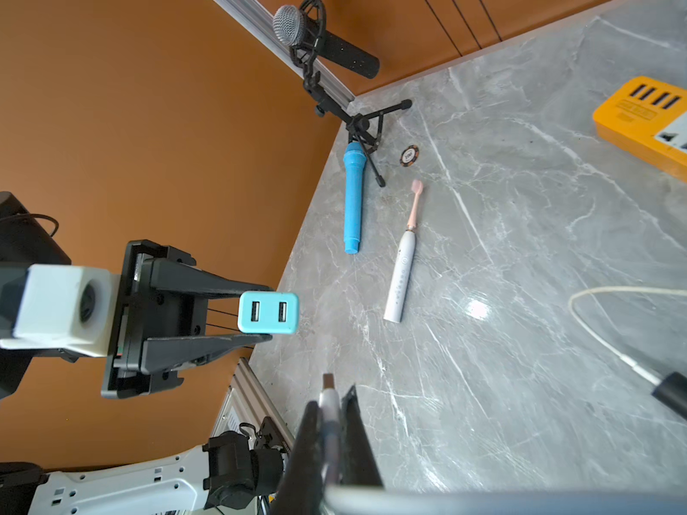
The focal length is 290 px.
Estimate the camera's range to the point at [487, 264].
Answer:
14.8 in
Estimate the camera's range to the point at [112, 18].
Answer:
19.7 in
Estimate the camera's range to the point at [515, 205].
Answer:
14.7 in
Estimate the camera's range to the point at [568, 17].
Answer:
15.9 in
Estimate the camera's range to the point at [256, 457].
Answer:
19.3 in
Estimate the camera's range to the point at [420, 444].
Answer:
14.6 in
